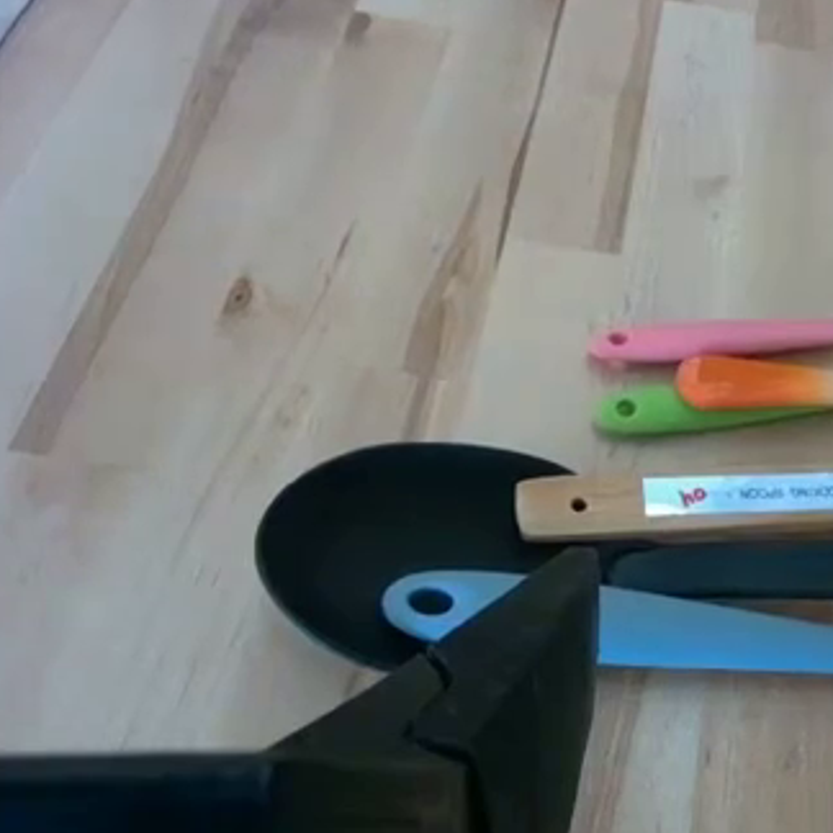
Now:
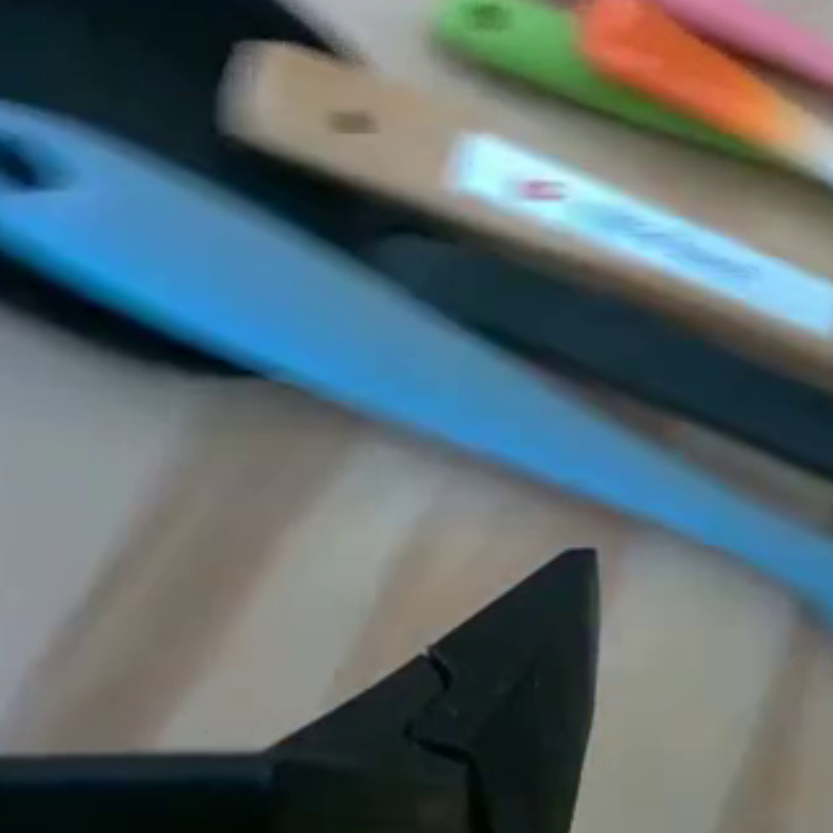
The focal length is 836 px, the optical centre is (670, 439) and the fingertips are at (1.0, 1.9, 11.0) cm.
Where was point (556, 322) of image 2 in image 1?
[734, 571]
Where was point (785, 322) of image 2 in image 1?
out of view
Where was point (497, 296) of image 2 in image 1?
[692, 568]
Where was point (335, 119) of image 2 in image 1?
[571, 507]
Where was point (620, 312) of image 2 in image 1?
[772, 547]
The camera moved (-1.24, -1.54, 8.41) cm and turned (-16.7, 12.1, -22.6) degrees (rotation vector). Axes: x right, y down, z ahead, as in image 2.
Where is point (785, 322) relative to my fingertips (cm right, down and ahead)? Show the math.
Same point in image 1: out of view, so can't triangulate
Estimated depth ≈ 19.2 cm
Right of the camera = (x − centre x) × depth / focal length = (785 − 670) × 19.2 / 836 = 2.6 cm
Down from the camera = (y − centre y) × depth / focal length = (322 − 439) × 19.2 / 836 = -2.7 cm
Offset = (right, down, depth) − fingertips = (2.6, -2.7, 19.2) − (1.0, 1.9, 11.0) = (1.6, -4.6, 8.2) cm
Between the fingers? no
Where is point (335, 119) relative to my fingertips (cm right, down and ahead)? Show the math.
Same point in image 1: (571, 507)
Lens distortion: small
With the camera's turn undone = (571, 507) rotated by (16.7, -12.1, 22.6) degrees = (413, 179)
Parallax in x = 413 − 335 = 78 px
Pixels from centre = 413 − 670 = -257 px
Depth = (focal length × move right − pixels from centre × move ahead) / parallax = (836 × (-1.24) − (-257) × 8.41) / 78 = (-1036.64 − (-2161.37)) / 78 = 1124.73 / 78 = 14.4 cm
Right of the camera = (x − centre x) × depth / focal length = (335 − 670) × 14.4 / 836 = -5.8 cm
Down from the camera = (y − centre y) × depth / focal length = (119 − 439) × 14.4 / 836 = -5.5 cm
Offset = (right, down, depth) − fingertips = (-5.8, -5.5, 14.4) − (1.0, 1.9, 11.0) = (-6.8, -7.4, 3.4) cm
Between the fingers? no
